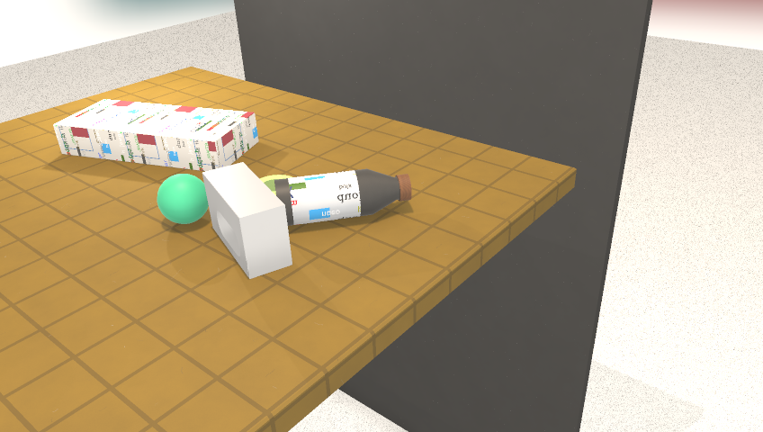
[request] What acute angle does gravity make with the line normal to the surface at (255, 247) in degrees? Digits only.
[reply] 90
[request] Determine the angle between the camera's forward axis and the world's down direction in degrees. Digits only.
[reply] 60
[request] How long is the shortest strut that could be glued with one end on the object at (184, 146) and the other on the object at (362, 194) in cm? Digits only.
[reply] 14.4
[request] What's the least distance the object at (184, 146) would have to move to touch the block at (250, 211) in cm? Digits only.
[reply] 13.3
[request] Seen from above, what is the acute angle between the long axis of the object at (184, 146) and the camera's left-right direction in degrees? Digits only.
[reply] 18
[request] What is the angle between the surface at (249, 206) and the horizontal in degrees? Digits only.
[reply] 0
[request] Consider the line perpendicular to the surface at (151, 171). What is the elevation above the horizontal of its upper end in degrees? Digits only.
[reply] 90
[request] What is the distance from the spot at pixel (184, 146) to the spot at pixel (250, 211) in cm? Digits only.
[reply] 28.4
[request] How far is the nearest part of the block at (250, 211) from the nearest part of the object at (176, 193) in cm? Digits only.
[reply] 0.9
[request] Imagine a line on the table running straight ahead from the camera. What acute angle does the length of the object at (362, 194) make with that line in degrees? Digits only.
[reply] 80
